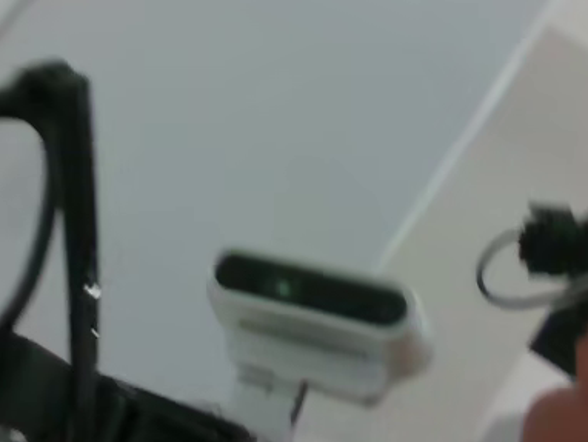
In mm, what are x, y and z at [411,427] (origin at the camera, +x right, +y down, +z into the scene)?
(223, 394, 1821)

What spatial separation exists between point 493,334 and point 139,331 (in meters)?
1.24

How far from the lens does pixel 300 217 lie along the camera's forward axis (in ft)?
2.67

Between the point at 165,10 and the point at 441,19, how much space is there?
0.818 feet

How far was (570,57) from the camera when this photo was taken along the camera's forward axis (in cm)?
202.3

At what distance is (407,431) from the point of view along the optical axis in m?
1.82

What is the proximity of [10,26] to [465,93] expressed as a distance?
1.349 feet

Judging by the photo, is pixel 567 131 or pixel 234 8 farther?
pixel 567 131

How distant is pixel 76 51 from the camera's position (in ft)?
2.71

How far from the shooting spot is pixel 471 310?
189.4cm

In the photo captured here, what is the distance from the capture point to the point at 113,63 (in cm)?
82.8

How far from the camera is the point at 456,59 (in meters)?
0.86

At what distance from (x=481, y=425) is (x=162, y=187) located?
120.6 cm

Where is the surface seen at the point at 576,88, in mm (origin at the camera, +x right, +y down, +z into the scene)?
(583, -276, 2021)

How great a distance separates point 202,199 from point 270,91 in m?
0.12

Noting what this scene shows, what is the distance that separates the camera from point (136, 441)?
311mm

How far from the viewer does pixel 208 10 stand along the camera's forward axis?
84.9cm

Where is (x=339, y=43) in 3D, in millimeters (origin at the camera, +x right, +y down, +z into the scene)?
(40, -160, 852)

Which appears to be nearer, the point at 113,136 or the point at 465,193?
the point at 113,136

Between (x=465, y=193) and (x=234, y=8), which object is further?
(x=465, y=193)

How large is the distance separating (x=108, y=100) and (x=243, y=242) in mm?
175
